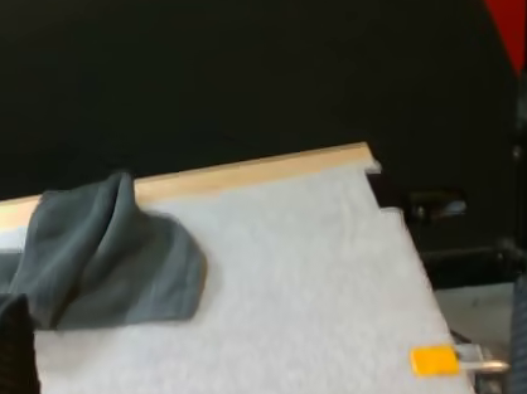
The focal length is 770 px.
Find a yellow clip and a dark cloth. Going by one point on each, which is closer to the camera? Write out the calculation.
Yellow clip: at (430, 360), depth ≈ 58.8 cm
Dark cloth: at (102, 262), depth ≈ 71.0 cm
Compare the depths: 58.8 < 71.0
Answer: yellow clip
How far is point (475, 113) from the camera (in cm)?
143.1
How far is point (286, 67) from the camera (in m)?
1.364
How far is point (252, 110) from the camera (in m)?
1.401
